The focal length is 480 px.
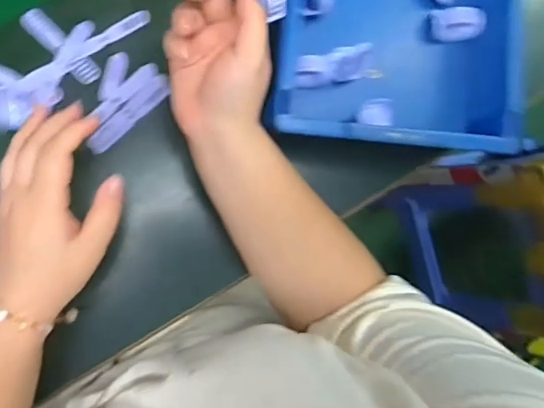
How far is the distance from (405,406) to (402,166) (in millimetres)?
299

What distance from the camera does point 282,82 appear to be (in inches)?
16.56

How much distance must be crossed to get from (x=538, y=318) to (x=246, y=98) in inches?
32.31

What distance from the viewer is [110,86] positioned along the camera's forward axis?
0.441 m

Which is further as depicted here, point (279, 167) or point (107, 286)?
point (107, 286)

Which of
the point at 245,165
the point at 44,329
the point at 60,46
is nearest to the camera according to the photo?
the point at 44,329

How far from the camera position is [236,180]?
0.399 metres

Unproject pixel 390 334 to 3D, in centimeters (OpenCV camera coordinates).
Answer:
(8.2, 9.5, 38.5)

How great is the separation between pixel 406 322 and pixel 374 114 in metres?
0.194

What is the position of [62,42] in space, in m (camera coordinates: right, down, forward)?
(-0.202, -0.158, 0.432)

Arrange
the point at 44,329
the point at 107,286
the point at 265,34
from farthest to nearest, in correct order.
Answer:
1. the point at 107,286
2. the point at 265,34
3. the point at 44,329

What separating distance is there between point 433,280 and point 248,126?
89.6cm

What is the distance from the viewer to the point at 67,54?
1.407 feet

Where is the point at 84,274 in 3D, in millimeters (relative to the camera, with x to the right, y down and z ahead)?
(-132, 51, 320)

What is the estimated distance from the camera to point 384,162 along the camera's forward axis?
550 millimetres

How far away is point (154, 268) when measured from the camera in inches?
20.24

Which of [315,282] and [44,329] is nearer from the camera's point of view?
[44,329]

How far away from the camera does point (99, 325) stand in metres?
0.482

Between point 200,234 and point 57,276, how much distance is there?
0.234 meters

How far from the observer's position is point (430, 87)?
54.6cm

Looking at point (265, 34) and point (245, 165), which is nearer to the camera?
point (265, 34)

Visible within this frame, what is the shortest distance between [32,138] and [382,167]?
37.1cm

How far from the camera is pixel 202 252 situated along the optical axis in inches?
20.76
